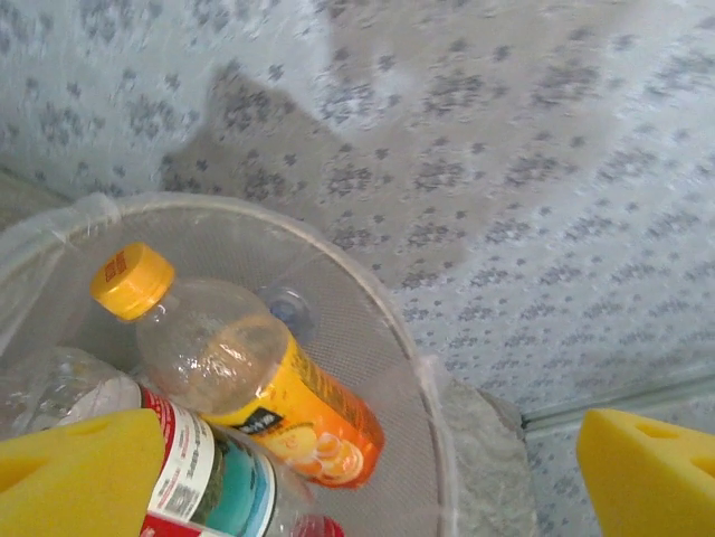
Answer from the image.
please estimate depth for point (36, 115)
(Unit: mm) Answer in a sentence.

It's about 385 millimeters away.

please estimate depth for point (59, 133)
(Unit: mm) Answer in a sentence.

It's about 399 millimeters away.

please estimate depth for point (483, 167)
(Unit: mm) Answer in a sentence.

It's about 415 millimeters away.

